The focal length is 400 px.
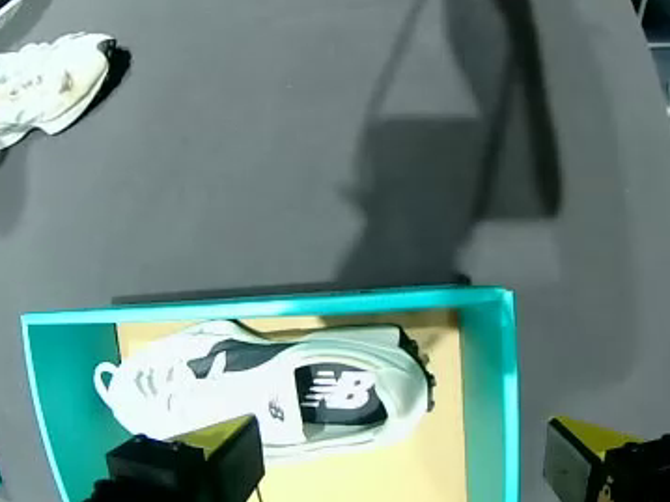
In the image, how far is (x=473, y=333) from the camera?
0.933ft

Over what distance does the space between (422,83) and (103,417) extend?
0.47 m

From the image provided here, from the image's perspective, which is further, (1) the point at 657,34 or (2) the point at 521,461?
(1) the point at 657,34

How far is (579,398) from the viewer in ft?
1.04

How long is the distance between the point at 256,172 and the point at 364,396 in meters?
0.23

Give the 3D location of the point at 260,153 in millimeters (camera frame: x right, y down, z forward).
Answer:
(-76, -95, 378)

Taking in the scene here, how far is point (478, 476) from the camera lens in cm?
27.3

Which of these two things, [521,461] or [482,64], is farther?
[482,64]

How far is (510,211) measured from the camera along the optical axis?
342 millimetres

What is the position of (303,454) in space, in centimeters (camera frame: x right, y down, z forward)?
(-2.8, 14.1, 25.3)

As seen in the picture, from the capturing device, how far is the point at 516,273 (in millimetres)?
337

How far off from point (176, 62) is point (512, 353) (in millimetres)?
453

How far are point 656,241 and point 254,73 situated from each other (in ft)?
1.53

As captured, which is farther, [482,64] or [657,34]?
[657,34]

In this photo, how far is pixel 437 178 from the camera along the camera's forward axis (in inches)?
13.92

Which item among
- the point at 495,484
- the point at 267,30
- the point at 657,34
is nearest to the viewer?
the point at 495,484

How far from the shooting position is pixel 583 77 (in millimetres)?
342

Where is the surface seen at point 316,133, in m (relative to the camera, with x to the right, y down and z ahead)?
(-0.021, -0.113, 0.372)

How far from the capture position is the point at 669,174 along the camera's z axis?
32.1 cm

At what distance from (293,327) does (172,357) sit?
0.374ft

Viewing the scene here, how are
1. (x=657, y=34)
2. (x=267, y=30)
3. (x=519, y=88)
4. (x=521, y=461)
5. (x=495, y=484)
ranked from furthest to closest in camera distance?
(x=657, y=34)
(x=267, y=30)
(x=519, y=88)
(x=521, y=461)
(x=495, y=484)

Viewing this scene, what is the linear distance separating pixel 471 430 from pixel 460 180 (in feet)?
0.74

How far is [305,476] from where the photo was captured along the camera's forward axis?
34.1cm
